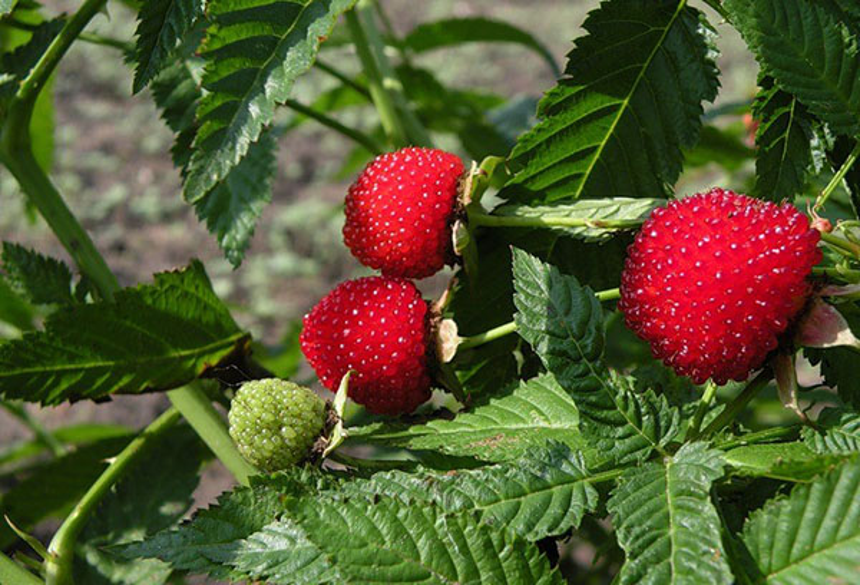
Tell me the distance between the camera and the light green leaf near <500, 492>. About 22.6 centimeters from the camera.
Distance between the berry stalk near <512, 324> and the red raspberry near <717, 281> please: ~3.6 centimeters
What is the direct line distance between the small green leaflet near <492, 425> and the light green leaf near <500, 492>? Just about 3.1 centimeters.
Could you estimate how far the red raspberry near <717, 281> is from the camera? The depth is 23.9 centimeters.
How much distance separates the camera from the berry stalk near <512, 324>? Its depth is about 25.9 centimeters.
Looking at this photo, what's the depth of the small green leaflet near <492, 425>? The depth is 25.6 centimeters.
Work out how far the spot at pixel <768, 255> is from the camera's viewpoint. Estimated at 23.8 centimeters.
